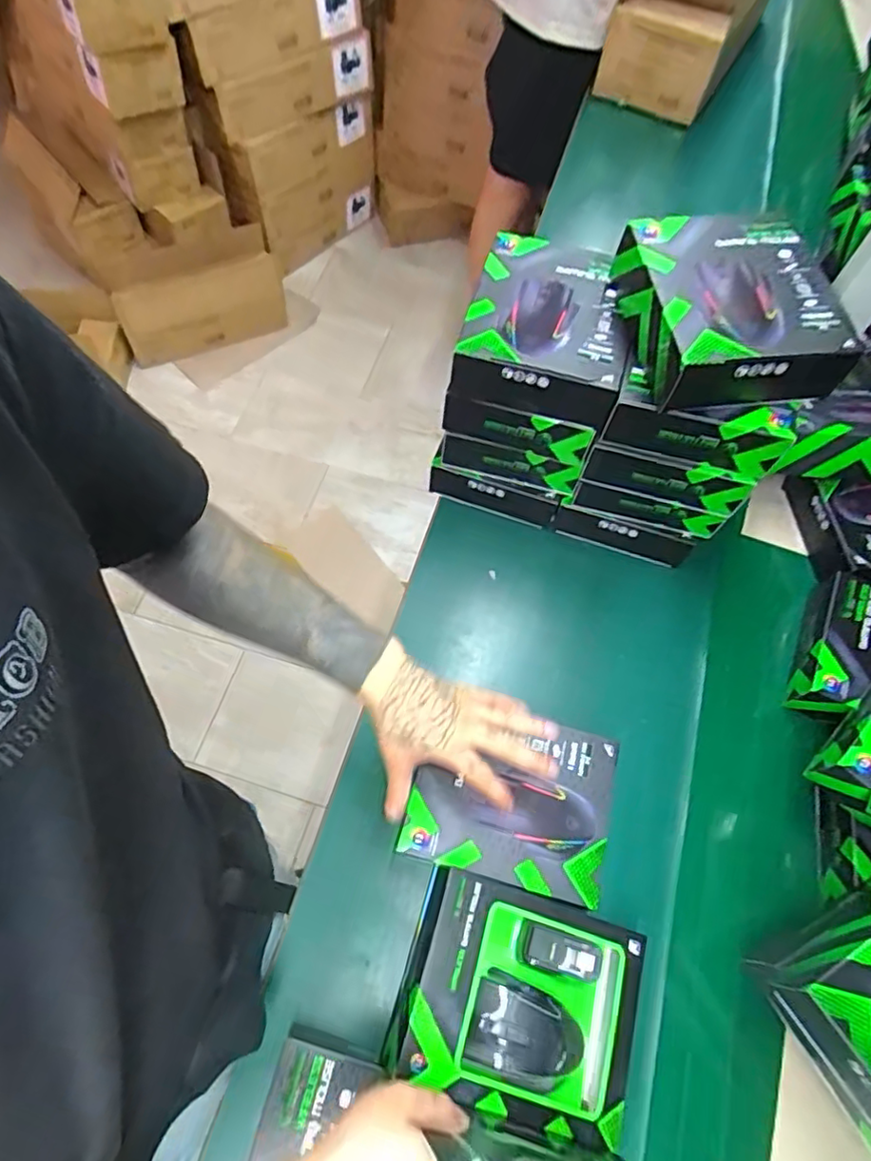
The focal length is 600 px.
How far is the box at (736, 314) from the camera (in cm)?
54.8
